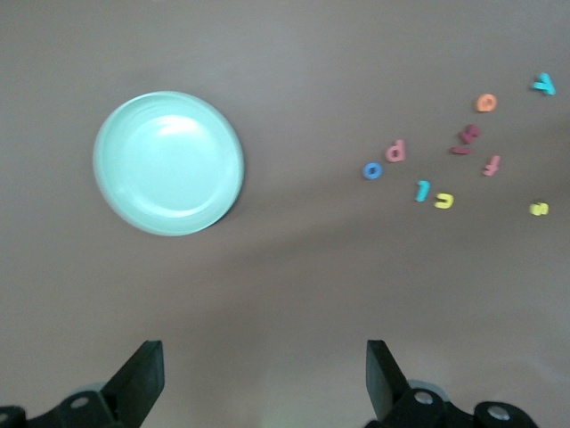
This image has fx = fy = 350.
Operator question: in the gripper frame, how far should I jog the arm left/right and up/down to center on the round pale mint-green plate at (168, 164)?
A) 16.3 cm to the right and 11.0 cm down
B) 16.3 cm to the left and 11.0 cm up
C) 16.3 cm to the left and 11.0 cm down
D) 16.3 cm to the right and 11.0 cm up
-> B)
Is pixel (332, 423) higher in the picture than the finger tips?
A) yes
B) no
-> B)
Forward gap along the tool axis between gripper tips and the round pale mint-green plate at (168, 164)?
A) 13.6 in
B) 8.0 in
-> A)
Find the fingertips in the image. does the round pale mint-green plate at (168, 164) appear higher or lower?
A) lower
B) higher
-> B)
